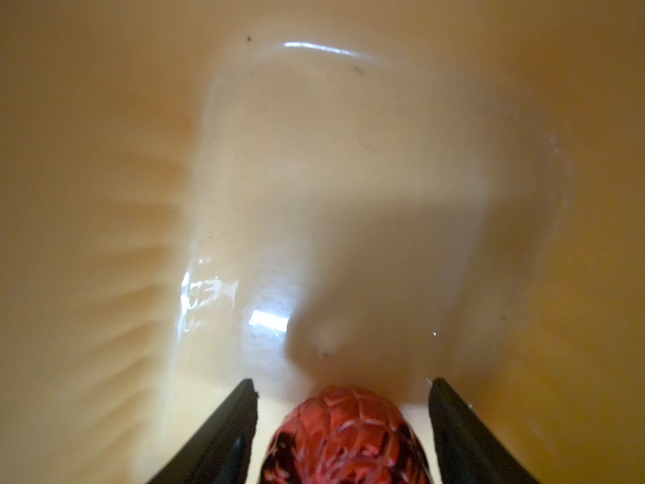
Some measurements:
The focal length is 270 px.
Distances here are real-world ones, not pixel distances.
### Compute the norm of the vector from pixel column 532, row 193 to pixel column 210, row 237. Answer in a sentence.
The estimated distance from pixel column 210, row 237 to pixel column 532, row 193 is 128 millimetres.

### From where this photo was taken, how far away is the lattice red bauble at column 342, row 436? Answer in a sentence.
Along the camera's viewing axis, the lattice red bauble at column 342, row 436 is 85 millimetres out.

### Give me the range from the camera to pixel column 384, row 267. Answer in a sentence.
From where the picture was taken, pixel column 384, row 267 is about 108 millimetres away.

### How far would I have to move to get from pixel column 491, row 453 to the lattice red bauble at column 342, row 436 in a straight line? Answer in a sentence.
The distance of pixel column 491, row 453 from the lattice red bauble at column 342, row 436 is about 42 millimetres.

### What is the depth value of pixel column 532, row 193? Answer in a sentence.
The distance from the camera to pixel column 532, row 193 comes out to 96 millimetres.

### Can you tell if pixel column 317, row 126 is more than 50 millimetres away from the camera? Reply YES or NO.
YES.

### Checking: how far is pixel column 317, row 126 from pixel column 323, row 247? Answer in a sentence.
The segment joining pixel column 317, row 126 and pixel column 323, row 247 has a length of 44 millimetres.

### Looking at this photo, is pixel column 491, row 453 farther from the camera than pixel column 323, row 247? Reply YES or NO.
NO.

